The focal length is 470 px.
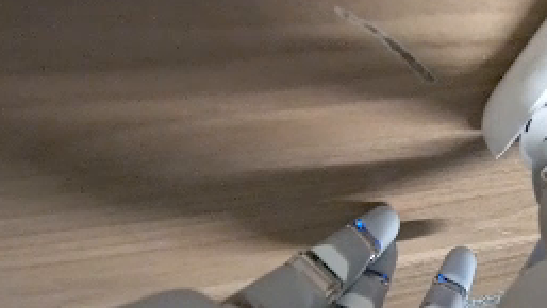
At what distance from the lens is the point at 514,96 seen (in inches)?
4.19

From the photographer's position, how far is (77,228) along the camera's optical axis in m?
0.15

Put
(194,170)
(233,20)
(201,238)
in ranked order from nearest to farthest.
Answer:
1. (233,20)
2. (194,170)
3. (201,238)

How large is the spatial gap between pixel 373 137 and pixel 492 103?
0.03 metres

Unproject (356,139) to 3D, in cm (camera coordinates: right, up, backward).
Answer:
(2.2, 0.4, -13.1)

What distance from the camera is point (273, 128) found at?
5.06 inches

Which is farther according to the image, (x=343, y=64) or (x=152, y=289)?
(x=152, y=289)

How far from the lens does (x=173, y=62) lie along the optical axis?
0.12 metres

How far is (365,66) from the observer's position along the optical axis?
0.12 metres

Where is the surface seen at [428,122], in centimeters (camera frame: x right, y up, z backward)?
(4.2, 0.9, -12.7)

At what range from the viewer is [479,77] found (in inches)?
4.62

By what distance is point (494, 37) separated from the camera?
109 millimetres

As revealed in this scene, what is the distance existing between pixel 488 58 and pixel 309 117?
47mm

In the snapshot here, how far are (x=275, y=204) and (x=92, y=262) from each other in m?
0.06

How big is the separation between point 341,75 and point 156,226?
0.230 feet

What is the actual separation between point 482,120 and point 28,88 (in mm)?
102

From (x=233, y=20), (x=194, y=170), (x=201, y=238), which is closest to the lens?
(x=233, y=20)

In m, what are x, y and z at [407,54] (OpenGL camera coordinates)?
(0.031, 0.022, -0.113)

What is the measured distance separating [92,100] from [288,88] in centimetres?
4.0

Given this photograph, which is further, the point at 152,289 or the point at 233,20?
the point at 152,289

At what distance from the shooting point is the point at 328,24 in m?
0.11

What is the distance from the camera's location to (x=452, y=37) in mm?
110
